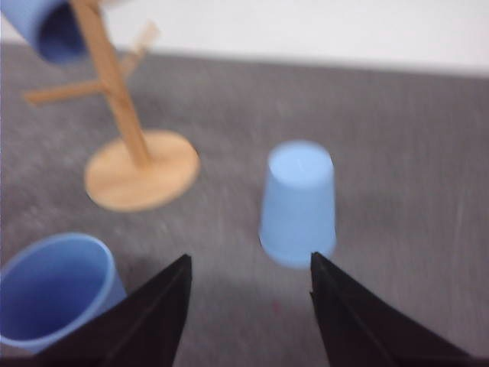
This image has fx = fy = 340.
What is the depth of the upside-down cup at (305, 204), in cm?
32.1
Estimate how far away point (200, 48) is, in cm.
74.6
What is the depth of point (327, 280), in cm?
10.2
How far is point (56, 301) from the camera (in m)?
0.29
